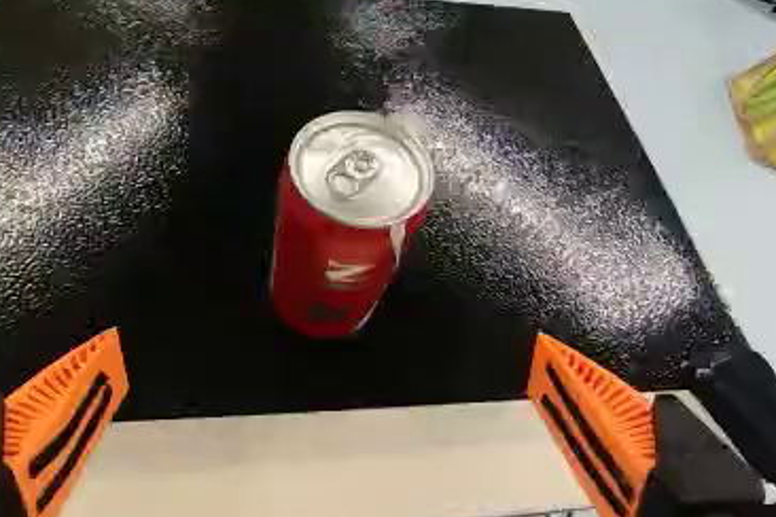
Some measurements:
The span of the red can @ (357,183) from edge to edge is 5.1 cm.
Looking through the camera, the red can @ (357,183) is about 18.5 cm away.
